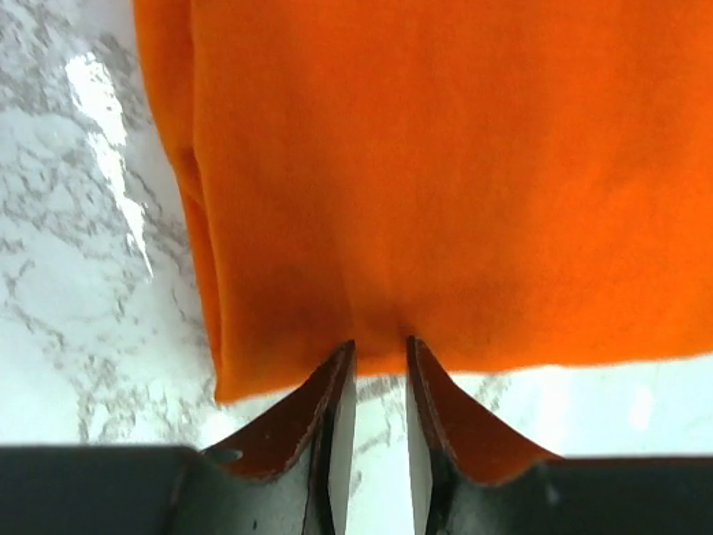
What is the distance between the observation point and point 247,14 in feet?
0.35

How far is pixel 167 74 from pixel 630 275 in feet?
0.45

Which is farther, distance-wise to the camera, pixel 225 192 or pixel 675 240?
pixel 675 240

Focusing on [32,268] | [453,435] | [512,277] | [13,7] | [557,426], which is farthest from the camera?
[557,426]

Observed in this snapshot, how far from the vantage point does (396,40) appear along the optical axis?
0.374 ft

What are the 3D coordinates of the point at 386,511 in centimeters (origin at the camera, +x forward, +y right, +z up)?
(20.4, 1.2, -9.5)

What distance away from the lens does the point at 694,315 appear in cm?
16.8

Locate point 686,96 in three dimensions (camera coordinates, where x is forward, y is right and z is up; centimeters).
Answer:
(13.3, 8.4, 4.4)

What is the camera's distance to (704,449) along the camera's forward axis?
0.24m

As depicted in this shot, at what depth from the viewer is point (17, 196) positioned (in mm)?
121

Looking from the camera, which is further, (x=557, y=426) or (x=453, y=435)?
(x=557, y=426)

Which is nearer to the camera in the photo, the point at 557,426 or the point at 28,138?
the point at 28,138

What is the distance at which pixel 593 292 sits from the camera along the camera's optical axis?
16.0cm

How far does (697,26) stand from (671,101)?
18mm

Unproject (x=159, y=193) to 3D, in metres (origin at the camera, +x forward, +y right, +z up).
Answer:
(0.128, -0.046, 0.017)

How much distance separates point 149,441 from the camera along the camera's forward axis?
0.16 m

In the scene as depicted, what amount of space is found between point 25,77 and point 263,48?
0.158ft

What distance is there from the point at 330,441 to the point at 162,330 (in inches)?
2.53

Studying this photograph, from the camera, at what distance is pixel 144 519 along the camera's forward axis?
3.5 centimetres

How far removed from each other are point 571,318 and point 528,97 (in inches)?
2.83

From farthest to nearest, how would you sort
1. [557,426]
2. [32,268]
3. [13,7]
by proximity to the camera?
[557,426] → [32,268] → [13,7]

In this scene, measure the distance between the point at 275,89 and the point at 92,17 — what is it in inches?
1.48

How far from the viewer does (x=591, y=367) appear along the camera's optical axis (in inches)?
7.63
